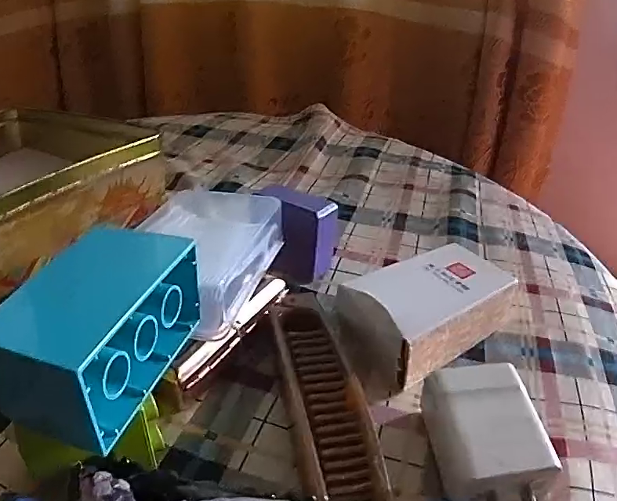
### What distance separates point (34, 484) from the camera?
about 12.2cm

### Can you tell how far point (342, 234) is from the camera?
about 28.5cm

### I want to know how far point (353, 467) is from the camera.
about 13.1cm

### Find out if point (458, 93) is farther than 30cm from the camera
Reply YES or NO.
YES

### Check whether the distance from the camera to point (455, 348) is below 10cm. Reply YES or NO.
NO

